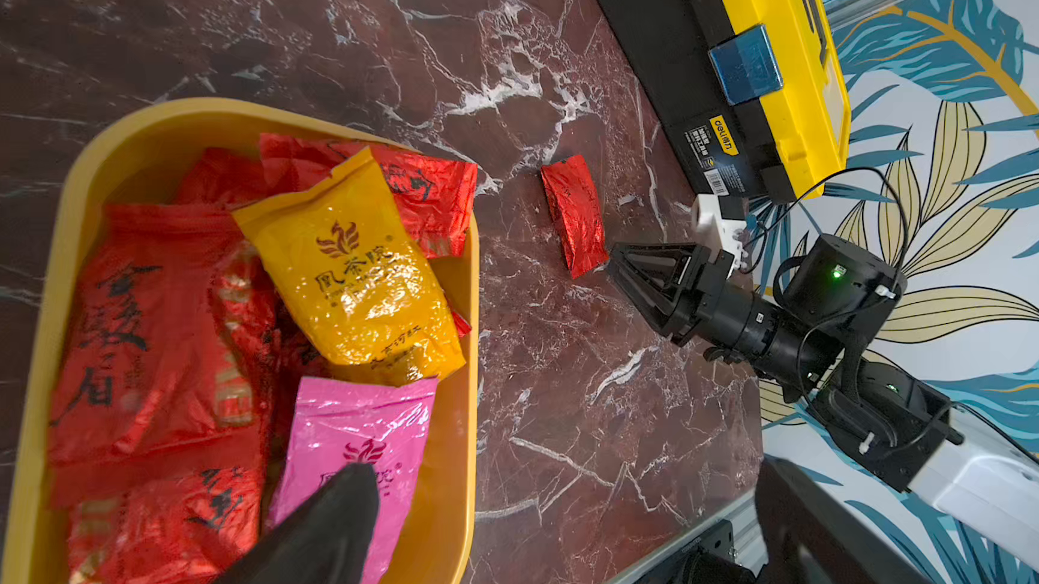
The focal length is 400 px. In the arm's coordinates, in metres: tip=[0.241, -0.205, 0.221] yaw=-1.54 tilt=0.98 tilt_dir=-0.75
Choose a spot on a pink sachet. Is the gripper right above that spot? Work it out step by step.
Pink sachet: pixel (357, 433)
Where the gripper would land: (375, 410)
Error right in the image: about -0.004 m
Error up in the image: about -0.009 m
Image right, in the arm's axes = (cos(yaw), sin(yaw)) = (cos(-1.54), sin(-1.54)) = (0.031, -1.000)
Image up, in the arm's axes = (-sin(yaw), cos(yaw)) = (1.000, 0.031)
Move = error right * image right + error up * image up = -0.004 * (0.031, -1.000) + (-0.009) * (1.000, 0.031) = (-0.009, 0.004) m
Target = tip + move = (0.241, -0.205) + (-0.009, 0.004) = (0.232, -0.201) m
Length of the move = sqrt((-0.009)^2 + 0.004^2) = 0.010 m
Lined up (within 0.02 m)? 0.010 < 0.02, so yes
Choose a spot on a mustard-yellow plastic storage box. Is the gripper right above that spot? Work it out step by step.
Mustard-yellow plastic storage box: pixel (146, 147)
Where the gripper would land: (375, 410)
Error right in the image: about -0.079 m
Error up in the image: about 0.100 m
Image right, in the arm's axes = (cos(yaw), sin(yaw)) = (cos(-1.54), sin(-1.54)) = (0.031, -1.000)
Image up, in the arm's axes = (-sin(yaw), cos(yaw)) = (1.000, 0.031)
Move = error right * image right + error up * image up = -0.079 * (0.031, -1.000) + 0.100 * (1.000, 0.031) = (0.098, 0.082) m
Target = tip + move = (0.241, -0.205) + (0.098, 0.082) = (0.339, -0.123) m
Length of the move = sqrt(0.098^2 + 0.082^2) = 0.128 m
Lined up (within 0.02 m)? 0.128 >= 0.02, so no
